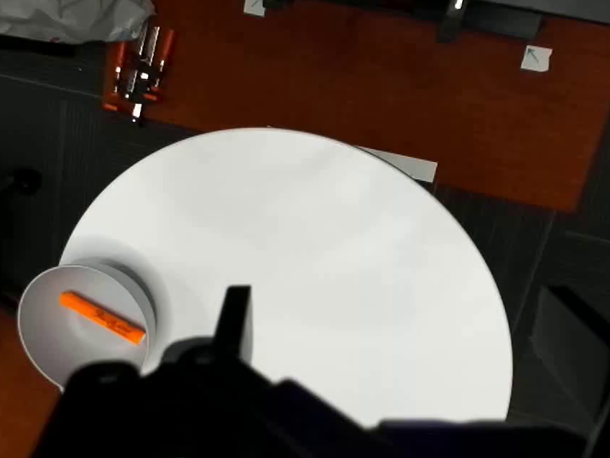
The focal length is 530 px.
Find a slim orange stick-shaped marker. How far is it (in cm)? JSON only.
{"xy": [103, 318], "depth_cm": 68.6}
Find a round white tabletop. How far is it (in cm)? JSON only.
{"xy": [332, 238], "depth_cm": 62.3}
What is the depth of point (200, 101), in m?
1.438
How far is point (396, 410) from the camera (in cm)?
67.0
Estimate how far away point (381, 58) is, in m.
1.333
